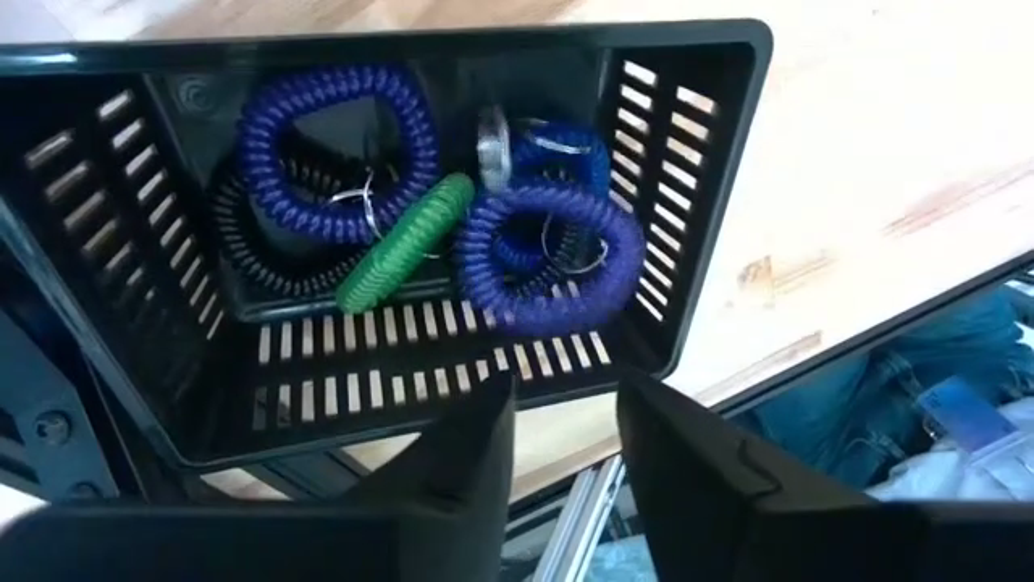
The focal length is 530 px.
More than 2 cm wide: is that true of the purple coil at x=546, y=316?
Yep.
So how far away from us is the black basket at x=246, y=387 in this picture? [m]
0.161 m.
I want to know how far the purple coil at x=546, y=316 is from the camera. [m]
0.165 m.
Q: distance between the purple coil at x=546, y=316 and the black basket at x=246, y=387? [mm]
96 mm.
